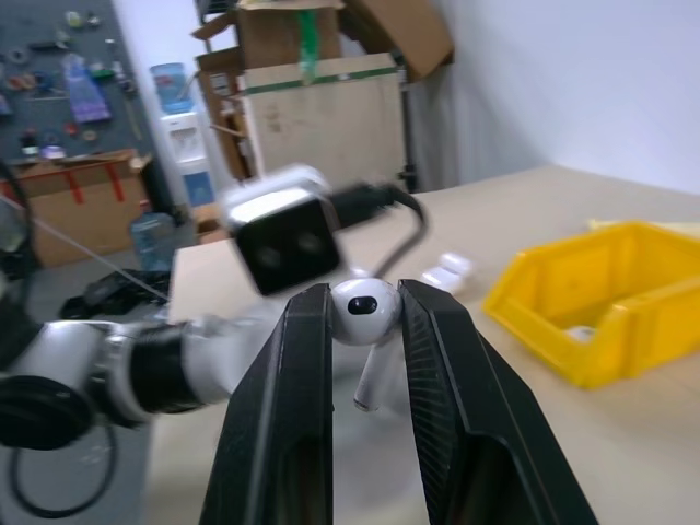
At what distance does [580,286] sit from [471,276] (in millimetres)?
132

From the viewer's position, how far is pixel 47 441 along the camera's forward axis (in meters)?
0.26

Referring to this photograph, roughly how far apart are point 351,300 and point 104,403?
0.24m

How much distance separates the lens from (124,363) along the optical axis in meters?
0.27

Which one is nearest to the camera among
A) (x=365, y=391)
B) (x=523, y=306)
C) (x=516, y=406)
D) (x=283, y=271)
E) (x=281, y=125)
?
(x=516, y=406)

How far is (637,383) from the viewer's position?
333 millimetres

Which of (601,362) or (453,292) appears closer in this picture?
(601,362)

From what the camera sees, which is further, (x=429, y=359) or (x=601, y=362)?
(x=601, y=362)

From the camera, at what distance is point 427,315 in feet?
0.25

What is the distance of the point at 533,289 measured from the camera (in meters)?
0.41

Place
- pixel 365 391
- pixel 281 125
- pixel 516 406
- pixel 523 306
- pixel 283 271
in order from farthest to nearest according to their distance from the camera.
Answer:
pixel 281 125 → pixel 523 306 → pixel 283 271 → pixel 365 391 → pixel 516 406

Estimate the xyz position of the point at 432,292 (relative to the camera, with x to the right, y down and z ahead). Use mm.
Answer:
(18, 6, 89)

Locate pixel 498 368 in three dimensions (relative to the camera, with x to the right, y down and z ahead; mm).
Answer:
(24, 17, 68)

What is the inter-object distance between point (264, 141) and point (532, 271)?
935 millimetres

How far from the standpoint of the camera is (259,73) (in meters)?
1.13

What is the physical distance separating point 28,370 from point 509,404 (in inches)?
11.54

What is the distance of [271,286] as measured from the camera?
19.1 cm

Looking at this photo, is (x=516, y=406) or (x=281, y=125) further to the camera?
(x=281, y=125)

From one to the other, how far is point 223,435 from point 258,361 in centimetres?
1.3

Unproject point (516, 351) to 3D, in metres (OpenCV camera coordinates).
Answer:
(0.150, 0.080, 0.383)

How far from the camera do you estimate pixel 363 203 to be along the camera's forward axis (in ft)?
0.65

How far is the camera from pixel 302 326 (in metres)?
0.07

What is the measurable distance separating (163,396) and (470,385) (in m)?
0.26
